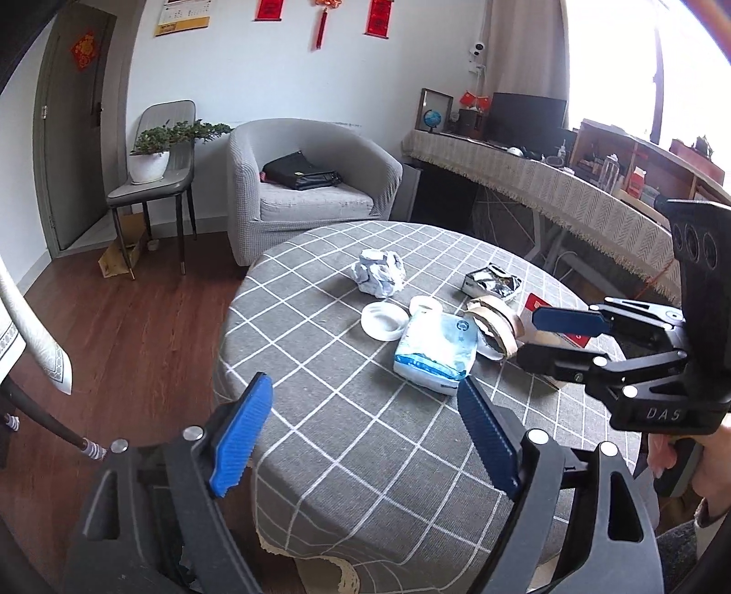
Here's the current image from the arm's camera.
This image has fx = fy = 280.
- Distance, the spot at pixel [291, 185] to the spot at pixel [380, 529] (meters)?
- 1.22 meters
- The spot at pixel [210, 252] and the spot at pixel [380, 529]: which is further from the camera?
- the spot at pixel [210, 252]
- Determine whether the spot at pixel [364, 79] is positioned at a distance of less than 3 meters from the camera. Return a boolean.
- true
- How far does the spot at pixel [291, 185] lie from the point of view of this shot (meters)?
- 1.11 meters
